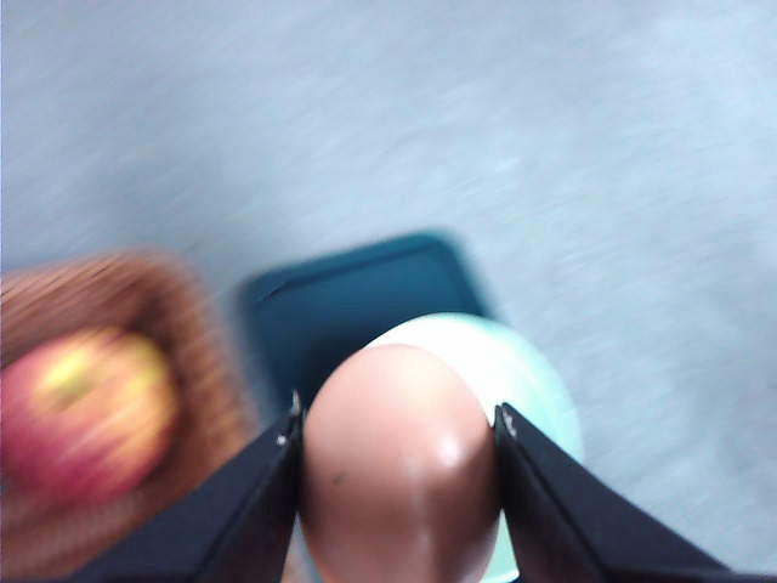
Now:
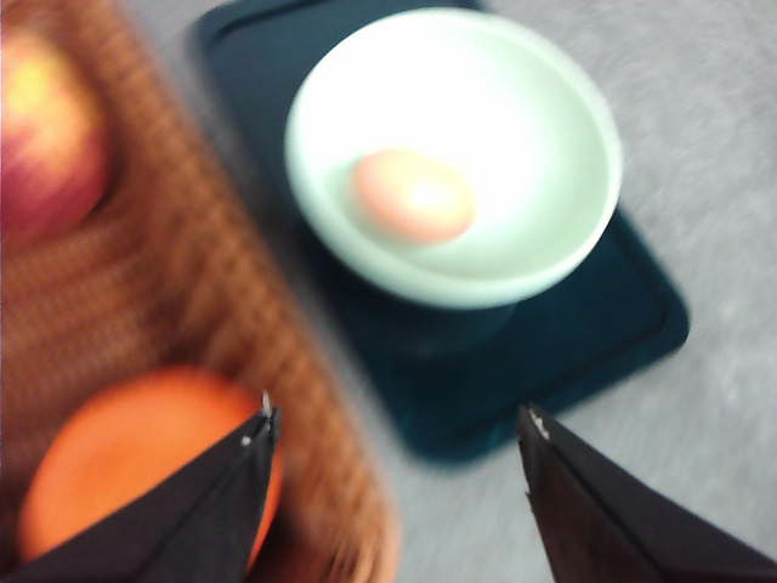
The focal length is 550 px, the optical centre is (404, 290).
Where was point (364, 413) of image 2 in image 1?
out of view
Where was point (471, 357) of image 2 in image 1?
out of view
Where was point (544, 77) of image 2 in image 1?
[511, 378]
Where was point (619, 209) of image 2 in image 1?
hidden
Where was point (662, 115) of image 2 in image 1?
[600, 388]
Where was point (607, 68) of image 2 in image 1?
[558, 344]
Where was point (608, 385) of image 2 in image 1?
out of view
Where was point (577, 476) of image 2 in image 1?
on the gripper
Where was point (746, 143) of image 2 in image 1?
[666, 416]
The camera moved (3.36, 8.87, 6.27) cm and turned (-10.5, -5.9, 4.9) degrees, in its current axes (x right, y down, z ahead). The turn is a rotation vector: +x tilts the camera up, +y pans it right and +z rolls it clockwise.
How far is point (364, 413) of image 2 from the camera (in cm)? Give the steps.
Same point in image 1: out of view, so can't triangulate
Depth ~ 25.0 cm
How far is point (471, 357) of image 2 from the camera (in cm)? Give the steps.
Same point in image 1: out of view, so can't triangulate
Depth ~ 26.7 cm
